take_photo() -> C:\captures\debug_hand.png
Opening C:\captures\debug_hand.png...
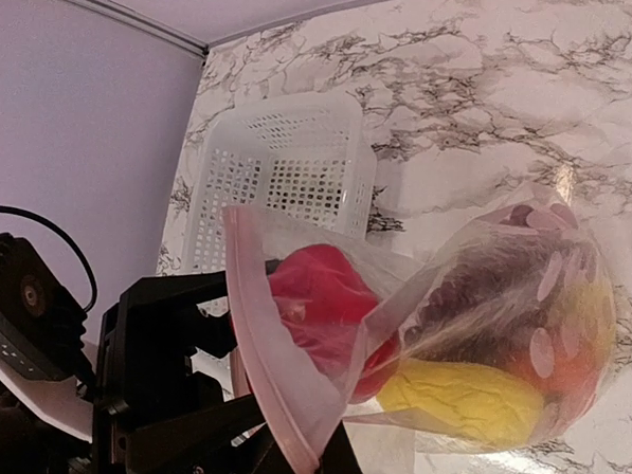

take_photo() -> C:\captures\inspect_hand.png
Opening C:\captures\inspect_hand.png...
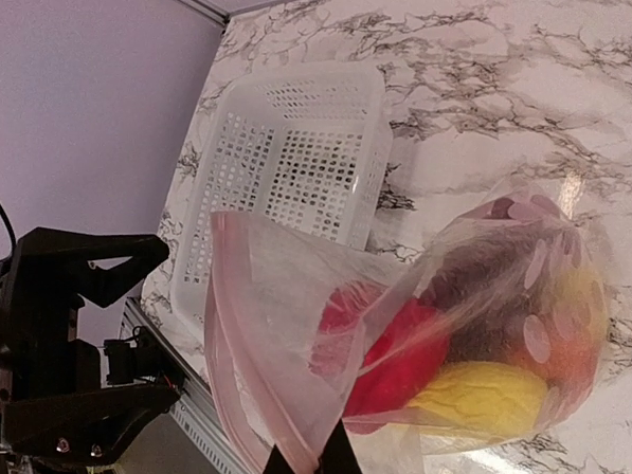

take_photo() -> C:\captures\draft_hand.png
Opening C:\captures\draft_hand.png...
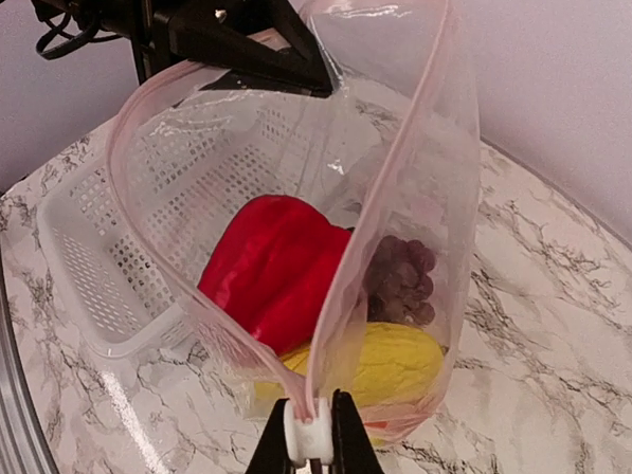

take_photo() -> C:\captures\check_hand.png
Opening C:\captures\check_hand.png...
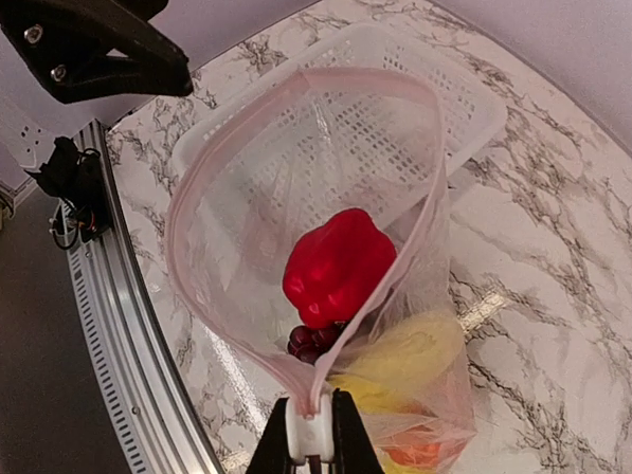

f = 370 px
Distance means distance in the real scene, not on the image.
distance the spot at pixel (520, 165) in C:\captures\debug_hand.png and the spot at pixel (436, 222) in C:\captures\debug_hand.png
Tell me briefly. About 4.3 inches apart.
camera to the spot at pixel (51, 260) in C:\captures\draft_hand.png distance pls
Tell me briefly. Maybe 11.9 inches.
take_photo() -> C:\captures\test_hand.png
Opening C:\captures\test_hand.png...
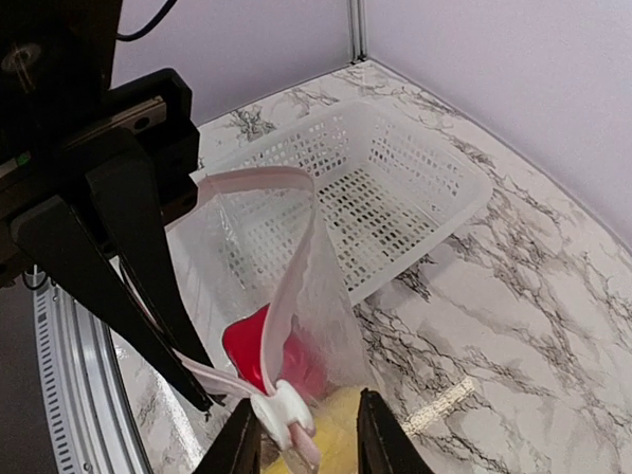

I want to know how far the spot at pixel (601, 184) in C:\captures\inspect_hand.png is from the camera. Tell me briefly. Maybe 10.6 inches.
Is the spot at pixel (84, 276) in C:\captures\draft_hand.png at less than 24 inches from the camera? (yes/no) Yes
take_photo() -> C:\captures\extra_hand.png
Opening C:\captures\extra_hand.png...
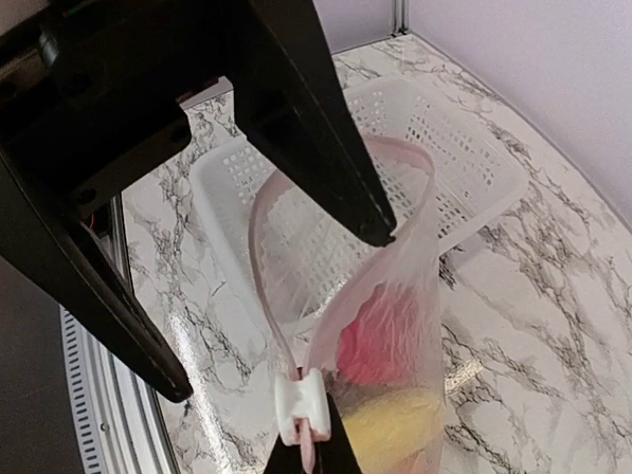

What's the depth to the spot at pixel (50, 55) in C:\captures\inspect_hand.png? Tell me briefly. Its depth is about 20.8 inches.
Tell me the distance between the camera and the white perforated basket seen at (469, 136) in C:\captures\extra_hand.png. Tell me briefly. 16.7 inches, roughly.
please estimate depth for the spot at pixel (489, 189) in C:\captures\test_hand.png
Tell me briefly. It's 15.3 inches away.
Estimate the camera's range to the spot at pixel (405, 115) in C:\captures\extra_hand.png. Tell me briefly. It's about 20.2 inches away.
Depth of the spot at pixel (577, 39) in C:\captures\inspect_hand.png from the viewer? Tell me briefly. Roughly 11.2 inches from the viewpoint.
